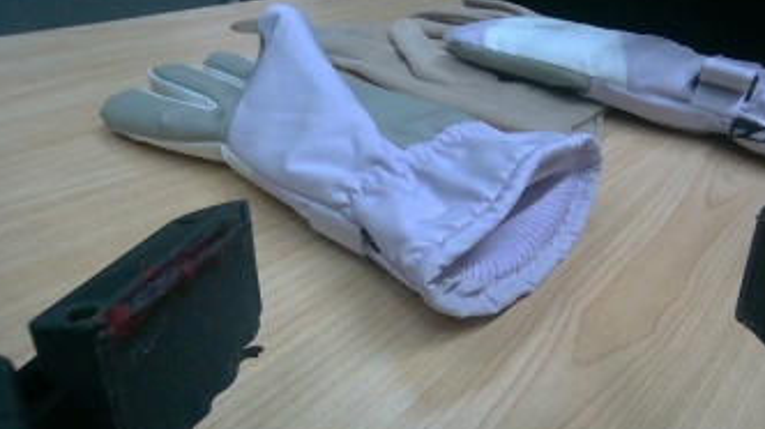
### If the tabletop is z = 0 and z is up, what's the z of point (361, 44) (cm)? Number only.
1.6

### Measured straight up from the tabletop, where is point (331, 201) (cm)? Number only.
2.5

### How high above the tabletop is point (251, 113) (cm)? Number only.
3.5

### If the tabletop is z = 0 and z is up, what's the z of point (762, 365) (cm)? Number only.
0.0

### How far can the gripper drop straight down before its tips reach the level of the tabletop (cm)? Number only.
6.0

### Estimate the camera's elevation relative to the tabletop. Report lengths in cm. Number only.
13.0

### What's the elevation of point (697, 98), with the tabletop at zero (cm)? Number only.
2.8

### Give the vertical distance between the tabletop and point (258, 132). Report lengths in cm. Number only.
3.1

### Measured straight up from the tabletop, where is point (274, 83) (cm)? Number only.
4.6

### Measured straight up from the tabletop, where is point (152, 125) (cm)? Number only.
1.6

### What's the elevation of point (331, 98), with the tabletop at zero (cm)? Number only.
4.7

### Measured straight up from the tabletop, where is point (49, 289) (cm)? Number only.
0.0

